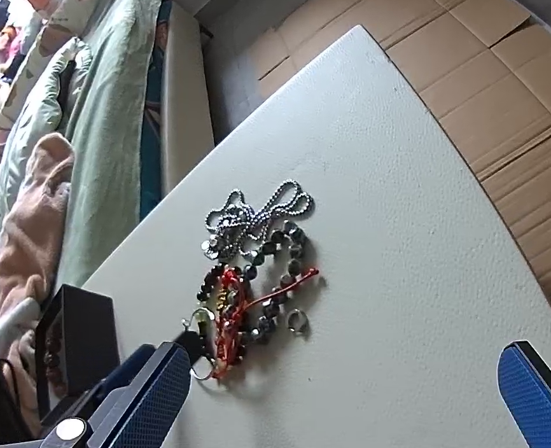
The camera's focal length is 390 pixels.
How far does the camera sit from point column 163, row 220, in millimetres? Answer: Around 360 mm.
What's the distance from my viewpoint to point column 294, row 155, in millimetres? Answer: Around 263 mm.
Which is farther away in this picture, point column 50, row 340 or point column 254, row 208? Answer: Point column 50, row 340.
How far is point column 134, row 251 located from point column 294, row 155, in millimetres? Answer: Around 209 mm.
